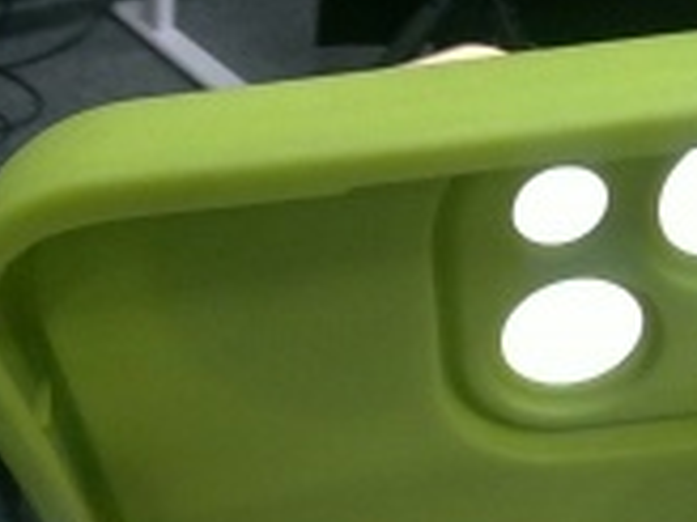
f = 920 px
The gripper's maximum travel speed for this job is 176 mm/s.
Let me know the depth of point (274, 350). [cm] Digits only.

7.3

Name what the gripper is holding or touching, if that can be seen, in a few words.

Can't tell; no gripper clearly visible

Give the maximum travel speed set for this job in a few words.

176 mm/s

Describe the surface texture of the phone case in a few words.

Smooth and matte

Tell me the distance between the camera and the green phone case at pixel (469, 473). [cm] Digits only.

8.0

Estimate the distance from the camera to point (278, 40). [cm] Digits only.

209.5

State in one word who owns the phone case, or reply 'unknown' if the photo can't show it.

Unknown

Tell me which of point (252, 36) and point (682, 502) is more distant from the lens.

point (252, 36)

